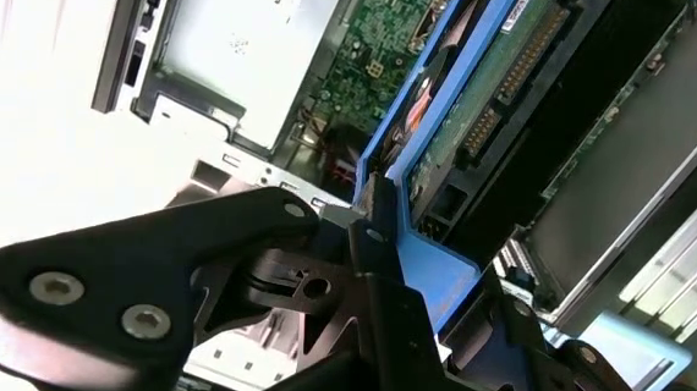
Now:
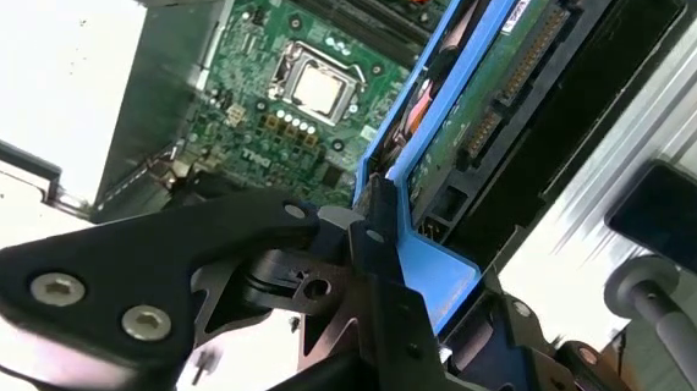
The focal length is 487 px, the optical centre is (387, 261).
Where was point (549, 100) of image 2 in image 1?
moved
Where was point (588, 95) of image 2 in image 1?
moved
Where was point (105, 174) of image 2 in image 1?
[289, 114]
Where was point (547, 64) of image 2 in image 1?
moved
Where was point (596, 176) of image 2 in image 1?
out of view
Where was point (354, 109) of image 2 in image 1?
hidden
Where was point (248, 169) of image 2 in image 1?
hidden
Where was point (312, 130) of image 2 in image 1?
hidden
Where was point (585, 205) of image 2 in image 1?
out of view
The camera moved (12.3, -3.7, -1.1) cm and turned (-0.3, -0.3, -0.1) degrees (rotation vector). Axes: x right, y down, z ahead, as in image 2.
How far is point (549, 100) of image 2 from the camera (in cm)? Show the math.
In image 1: it moved, so can't triangulate
Depth ~ 12.6 cm
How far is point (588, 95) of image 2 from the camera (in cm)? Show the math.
In image 1: it moved, so can't triangulate
Depth ~ 12.4 cm
